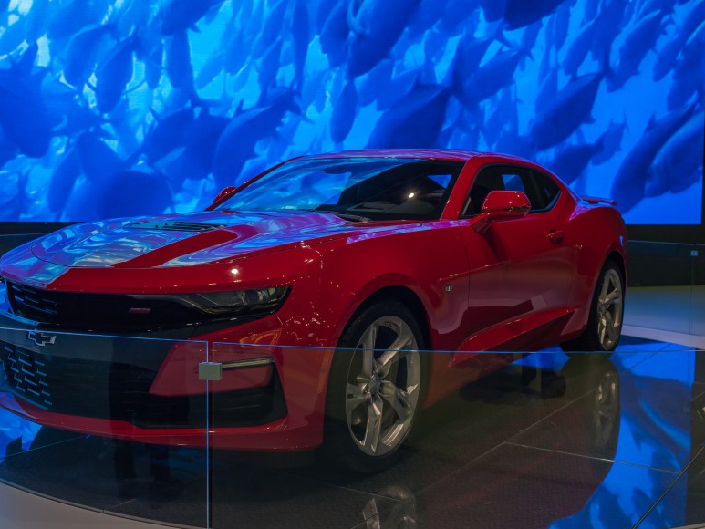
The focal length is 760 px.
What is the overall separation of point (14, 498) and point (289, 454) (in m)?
1.04

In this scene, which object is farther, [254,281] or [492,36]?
[492,36]

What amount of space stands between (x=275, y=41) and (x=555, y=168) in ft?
12.3

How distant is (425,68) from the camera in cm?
922

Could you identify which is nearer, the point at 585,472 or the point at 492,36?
the point at 585,472

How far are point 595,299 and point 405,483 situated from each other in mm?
2696

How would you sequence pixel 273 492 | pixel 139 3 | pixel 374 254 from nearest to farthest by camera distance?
pixel 273 492 → pixel 374 254 → pixel 139 3

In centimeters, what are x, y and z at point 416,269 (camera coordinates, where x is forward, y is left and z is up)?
(300, -25, -2)

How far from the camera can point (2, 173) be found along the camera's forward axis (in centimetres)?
777

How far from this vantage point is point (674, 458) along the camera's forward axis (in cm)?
266

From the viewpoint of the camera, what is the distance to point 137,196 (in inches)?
329

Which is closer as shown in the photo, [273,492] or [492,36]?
[273,492]

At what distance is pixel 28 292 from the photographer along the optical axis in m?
2.80

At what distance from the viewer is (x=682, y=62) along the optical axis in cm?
939

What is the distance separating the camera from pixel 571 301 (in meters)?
4.43

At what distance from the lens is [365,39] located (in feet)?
29.9

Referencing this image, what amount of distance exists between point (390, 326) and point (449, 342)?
0.47 metres

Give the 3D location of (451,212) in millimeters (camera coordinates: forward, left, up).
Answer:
(3551, -464, 245)

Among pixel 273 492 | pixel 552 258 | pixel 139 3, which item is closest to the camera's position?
pixel 273 492

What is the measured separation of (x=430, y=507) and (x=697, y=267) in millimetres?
4863

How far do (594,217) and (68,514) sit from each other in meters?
3.54

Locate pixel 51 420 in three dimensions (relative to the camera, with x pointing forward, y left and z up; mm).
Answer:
(2546, 1006, -520)

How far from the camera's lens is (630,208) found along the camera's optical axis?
9477mm
